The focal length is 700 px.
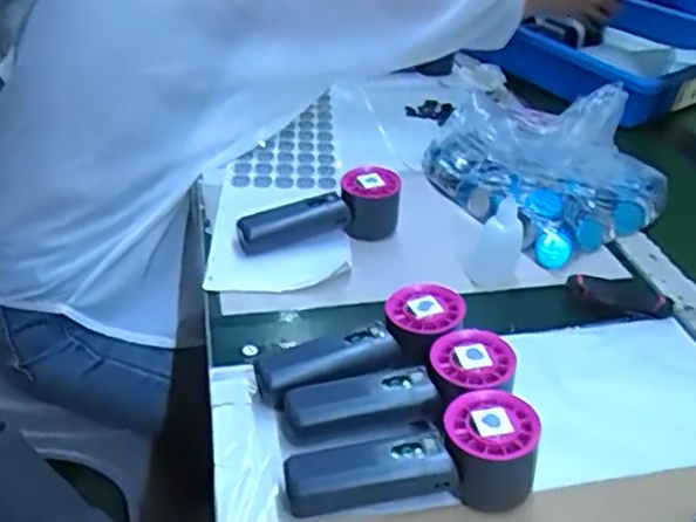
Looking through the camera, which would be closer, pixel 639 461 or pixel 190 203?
pixel 639 461

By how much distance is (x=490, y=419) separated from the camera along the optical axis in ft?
1.399

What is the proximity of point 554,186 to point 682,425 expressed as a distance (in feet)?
0.989

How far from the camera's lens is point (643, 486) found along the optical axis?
0.449 metres

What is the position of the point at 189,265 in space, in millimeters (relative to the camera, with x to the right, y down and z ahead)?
(-175, 5, 779)

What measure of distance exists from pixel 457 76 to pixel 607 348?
585 millimetres

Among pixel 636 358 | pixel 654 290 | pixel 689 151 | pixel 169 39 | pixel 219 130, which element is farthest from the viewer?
pixel 689 151

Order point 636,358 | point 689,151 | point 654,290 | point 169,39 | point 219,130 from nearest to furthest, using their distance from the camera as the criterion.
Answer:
point 636,358 → point 654,290 → point 169,39 → point 219,130 → point 689,151

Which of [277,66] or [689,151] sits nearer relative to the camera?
[277,66]

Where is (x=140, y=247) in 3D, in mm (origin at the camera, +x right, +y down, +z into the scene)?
(-226, -15, 767)

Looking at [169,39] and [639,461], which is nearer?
[639,461]

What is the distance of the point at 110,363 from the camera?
758 mm

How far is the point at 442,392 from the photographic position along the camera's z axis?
18.26 inches

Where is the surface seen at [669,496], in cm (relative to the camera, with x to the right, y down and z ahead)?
(20.2, 14.8, 44.2)

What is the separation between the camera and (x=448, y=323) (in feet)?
1.655

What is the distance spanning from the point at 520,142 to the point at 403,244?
17.2 centimetres

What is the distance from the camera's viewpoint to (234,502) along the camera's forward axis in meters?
0.432

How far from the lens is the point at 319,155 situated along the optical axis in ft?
2.682

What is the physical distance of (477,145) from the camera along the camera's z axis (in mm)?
766

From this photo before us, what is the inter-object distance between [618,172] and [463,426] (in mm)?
417

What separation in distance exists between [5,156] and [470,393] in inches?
23.05

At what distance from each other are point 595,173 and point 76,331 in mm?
572

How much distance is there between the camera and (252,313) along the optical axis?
0.580 metres
